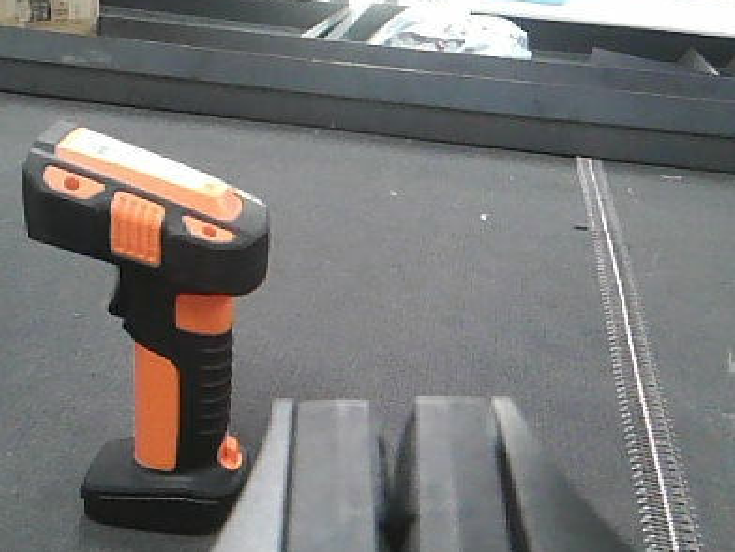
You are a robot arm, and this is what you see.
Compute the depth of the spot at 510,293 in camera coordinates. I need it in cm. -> 70.2 cm.
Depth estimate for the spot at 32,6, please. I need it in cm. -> 112.9 cm.
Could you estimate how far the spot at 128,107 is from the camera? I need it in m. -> 1.062 m.
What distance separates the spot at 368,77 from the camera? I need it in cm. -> 100.9 cm.
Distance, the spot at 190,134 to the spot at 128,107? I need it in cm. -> 11.5 cm.
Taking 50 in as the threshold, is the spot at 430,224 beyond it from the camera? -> No.
